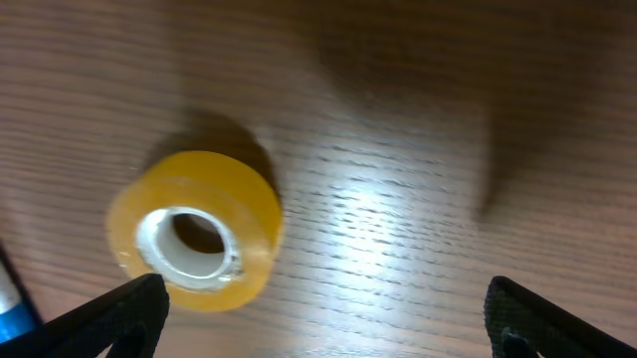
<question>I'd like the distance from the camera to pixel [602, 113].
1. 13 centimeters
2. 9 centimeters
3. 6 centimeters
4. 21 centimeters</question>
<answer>2</answer>
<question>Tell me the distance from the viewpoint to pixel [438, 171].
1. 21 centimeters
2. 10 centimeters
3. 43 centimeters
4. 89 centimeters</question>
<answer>2</answer>
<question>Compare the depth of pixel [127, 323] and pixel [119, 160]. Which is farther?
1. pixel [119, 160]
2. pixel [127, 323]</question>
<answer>1</answer>
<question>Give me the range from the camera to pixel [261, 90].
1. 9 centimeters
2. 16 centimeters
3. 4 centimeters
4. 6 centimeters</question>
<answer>1</answer>
